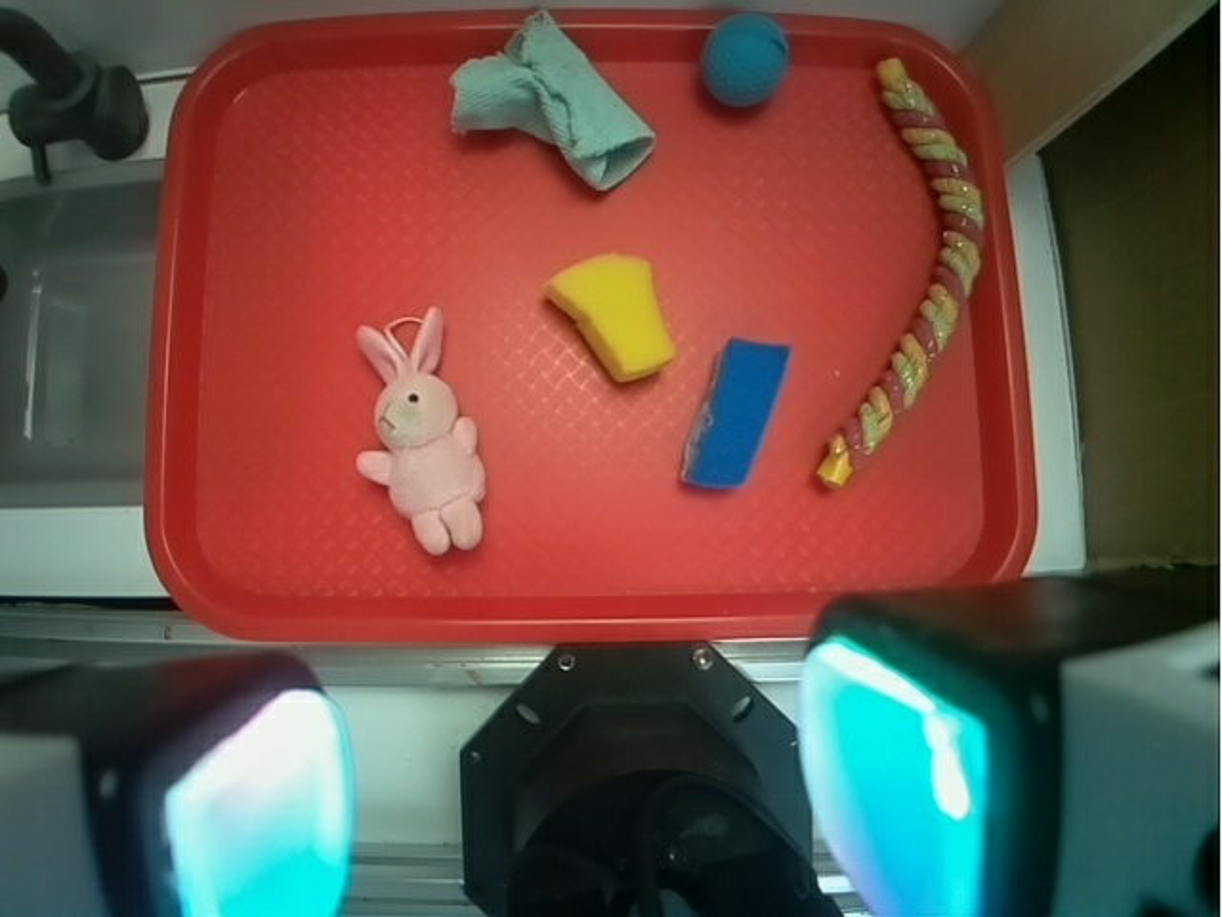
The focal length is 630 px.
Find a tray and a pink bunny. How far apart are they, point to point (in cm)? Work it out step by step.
Tray: at (251, 556), depth: about 28.2 cm
Pink bunny: at (421, 438), depth: about 25.7 cm
Gap across the image: about 10.0 cm
Depth gap = 28.2 - 25.7 = 2.5 cm
Straight-line distance = sqrt(gap across the image^2 + depth gap^2) = sqrt(10.0^2 + 2.5^2) = 10.3 cm
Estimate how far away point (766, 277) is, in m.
0.299
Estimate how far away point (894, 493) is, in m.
0.292
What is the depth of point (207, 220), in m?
0.294
